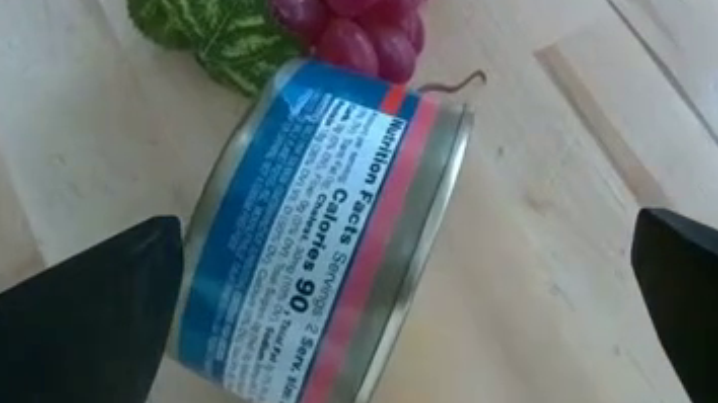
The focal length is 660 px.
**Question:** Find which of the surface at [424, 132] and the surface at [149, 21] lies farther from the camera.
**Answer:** The surface at [149, 21]

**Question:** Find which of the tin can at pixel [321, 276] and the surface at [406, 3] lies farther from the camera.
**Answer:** The surface at [406, 3]

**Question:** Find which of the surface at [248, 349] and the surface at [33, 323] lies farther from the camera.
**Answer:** The surface at [248, 349]

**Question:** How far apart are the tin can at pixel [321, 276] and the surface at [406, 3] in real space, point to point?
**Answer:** 10.7 cm

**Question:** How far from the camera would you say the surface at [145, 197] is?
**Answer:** 20.1 cm

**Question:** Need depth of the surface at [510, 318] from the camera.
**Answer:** 20.9 cm

